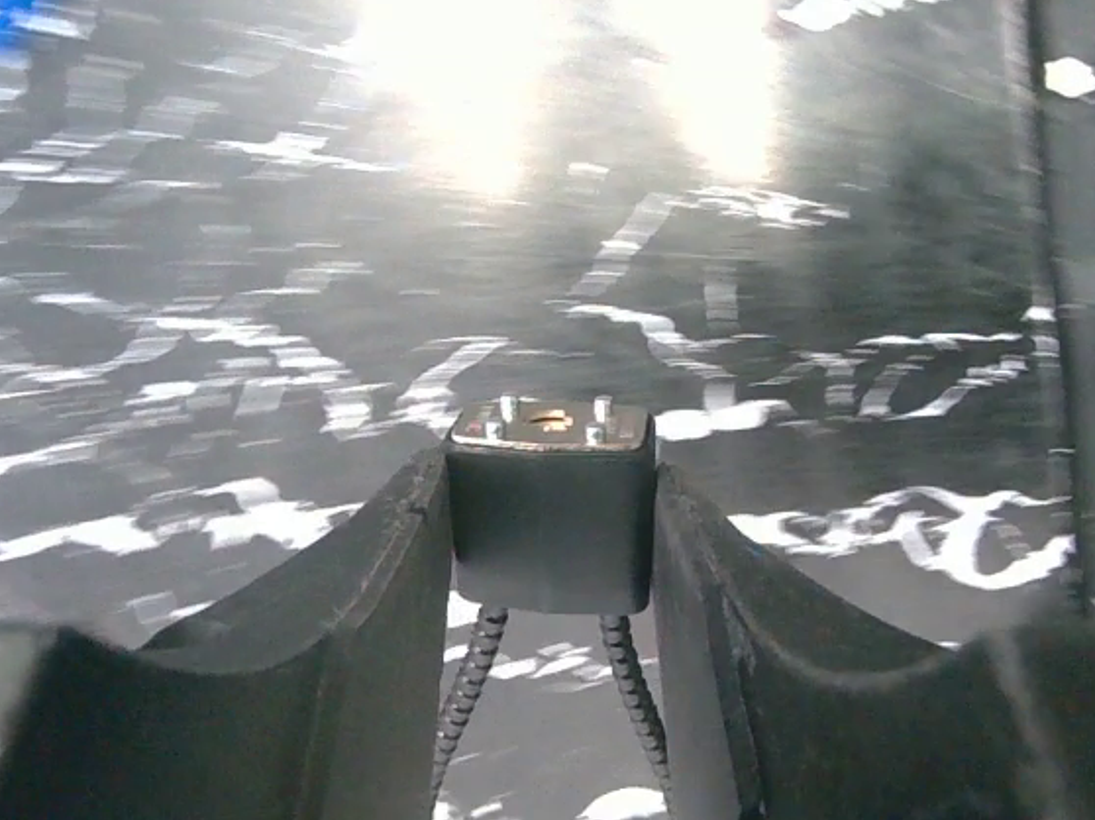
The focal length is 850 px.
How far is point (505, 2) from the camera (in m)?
0.22
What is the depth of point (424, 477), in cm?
12.8
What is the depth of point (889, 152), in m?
0.20
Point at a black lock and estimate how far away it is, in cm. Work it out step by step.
Position in the image: (548, 458)
Endpoints: (545, 611), (553, 401)
Apparent size = sqrt((553 - 545)**2 + (611 - 401)**2) = 210 px
Actual size ~ 3.4 cm
Distance = focal length * actual size / apparent size = 850 * 3.4 / 210 = 13.8 cm
